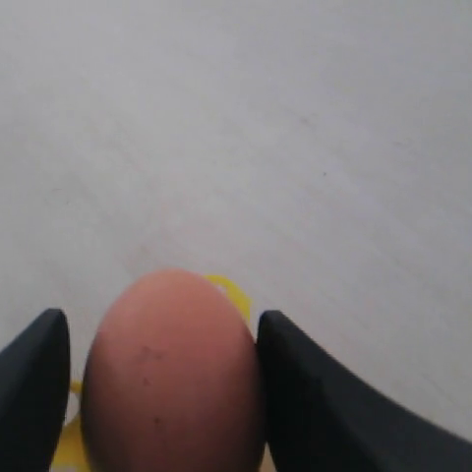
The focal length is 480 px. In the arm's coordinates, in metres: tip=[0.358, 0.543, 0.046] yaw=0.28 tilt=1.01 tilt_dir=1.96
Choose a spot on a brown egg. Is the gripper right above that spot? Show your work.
Brown egg: pixel (172, 395)
Going straight down, the gripper lands at: (165, 344)
Offset right in the picture ≈ 0.004 m
Offset up in the picture ≈ -0.018 m
Picture right, in the arm's axes = (cos(yaw), sin(yaw)) = (cos(0.28), sin(0.28)) = (0.961, 0.276)
Picture up, in the arm's axes = (-sin(yaw), cos(yaw)) = (-0.276, 0.961)
Move = offset right × picture right + offset up × picture up = 0.004 × (0.961, 0.276) + (-0.018) × (-0.276, 0.961) = (0.009, -0.016) m
Target = tip + move = (0.358, 0.543) + (0.009, -0.016) = (0.367, 0.527) m
Distance to move = √(0.009² + (-0.016)²) = 0.018 m
Lined up (within 0.02 m)? 0.018 < 0.02, so yes
